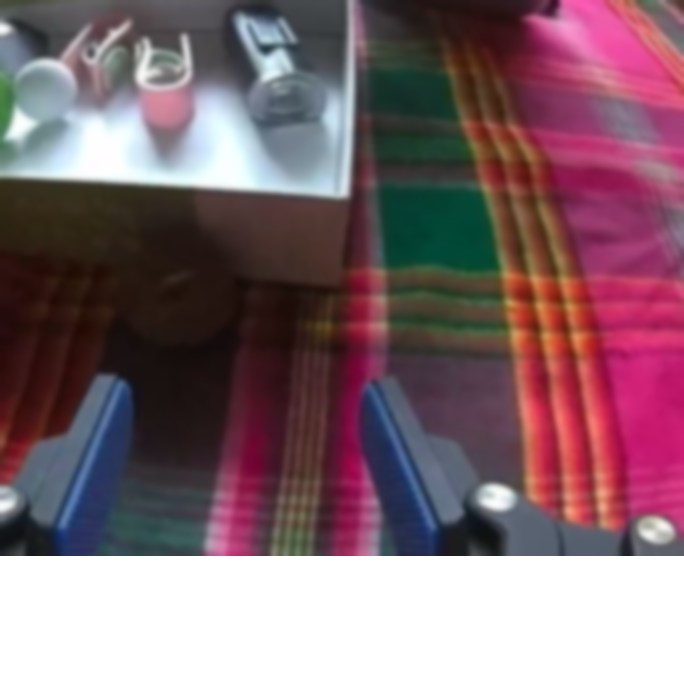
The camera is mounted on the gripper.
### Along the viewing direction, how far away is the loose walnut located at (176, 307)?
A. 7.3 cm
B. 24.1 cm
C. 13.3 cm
C. 13.3 cm

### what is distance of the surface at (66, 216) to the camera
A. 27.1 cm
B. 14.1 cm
B. 14.1 cm

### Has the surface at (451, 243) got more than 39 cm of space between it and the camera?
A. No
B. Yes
A. No

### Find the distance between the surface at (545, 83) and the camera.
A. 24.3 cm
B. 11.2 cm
A. 24.3 cm

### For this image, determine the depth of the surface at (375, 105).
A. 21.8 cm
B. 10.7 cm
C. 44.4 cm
A. 21.8 cm

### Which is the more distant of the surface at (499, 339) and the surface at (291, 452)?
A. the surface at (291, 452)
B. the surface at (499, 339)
B. the surface at (499, 339)

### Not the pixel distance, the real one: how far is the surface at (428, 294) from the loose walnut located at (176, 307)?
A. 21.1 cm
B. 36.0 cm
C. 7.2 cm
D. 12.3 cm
C. 7.2 cm

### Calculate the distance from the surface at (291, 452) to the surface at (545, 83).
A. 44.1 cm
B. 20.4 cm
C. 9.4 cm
B. 20.4 cm

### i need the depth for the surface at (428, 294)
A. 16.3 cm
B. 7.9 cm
A. 16.3 cm

